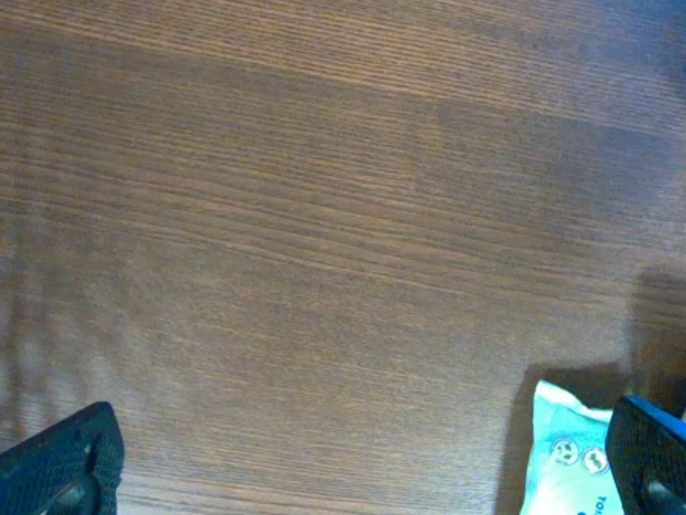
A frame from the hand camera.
The range from the camera to pixel 89,118 is 28.6 centimetres.
The camera is separated from pixel 590,281 by 27.8 centimetres.
Pixel 478,187 has a depth from the camera of 27.6 centimetres.
Between pixel 127,48 and pixel 187,469, the distance is 24.8 centimetres.
The range from the camera to pixel 127,48 is 28.1 centimetres.
Pixel 126,71 lies at roughly 28.2 centimetres from the camera.
Pixel 187,469 appears at a camera distance of 30.5 centimetres.
